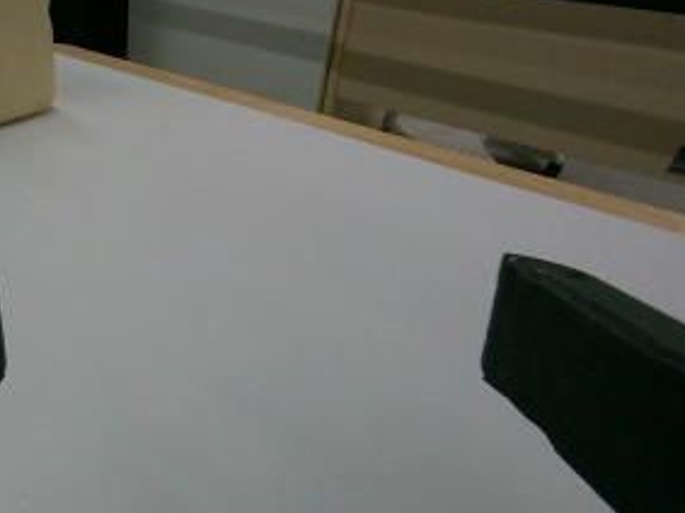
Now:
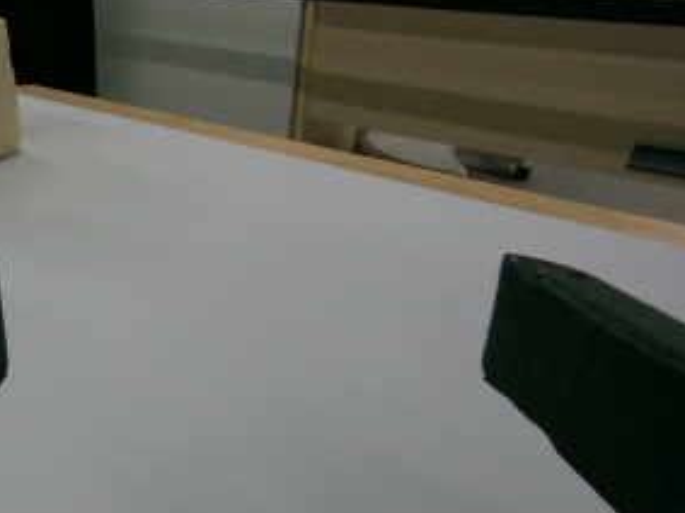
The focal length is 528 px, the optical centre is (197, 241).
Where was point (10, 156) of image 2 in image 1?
[44, 113]
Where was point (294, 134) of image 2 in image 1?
[323, 110]
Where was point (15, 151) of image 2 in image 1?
[49, 109]
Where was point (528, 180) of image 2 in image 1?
[560, 176]
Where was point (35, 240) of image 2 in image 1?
[69, 201]
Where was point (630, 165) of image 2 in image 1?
[673, 168]
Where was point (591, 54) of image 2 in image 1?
[645, 47]
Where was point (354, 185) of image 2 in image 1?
[398, 166]
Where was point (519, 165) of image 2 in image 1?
[551, 161]
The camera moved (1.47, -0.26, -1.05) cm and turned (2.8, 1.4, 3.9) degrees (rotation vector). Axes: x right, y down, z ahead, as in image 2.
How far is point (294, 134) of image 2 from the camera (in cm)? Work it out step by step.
Same point in image 1: (323, 110)
Lens distortion: small
With the camera's turn undone = (323, 110) rotated by (-2.8, -1.4, -3.9) degrees = (300, 130)
Parallax in x = 300 - 294 = 6 px, too small to triangulate
Estimated depth ≈ 159.0 cm
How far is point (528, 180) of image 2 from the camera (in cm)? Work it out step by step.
Same point in image 1: (560, 176)
Lens distortion: small
With the camera's turn undone = (560, 176) rotated by (-2.8, -1.4, -3.9) degrees = (535, 179)
Parallax in x = 535 - 528 = 7 px, too small to triangulate
Estimated depth ≈ 190.4 cm
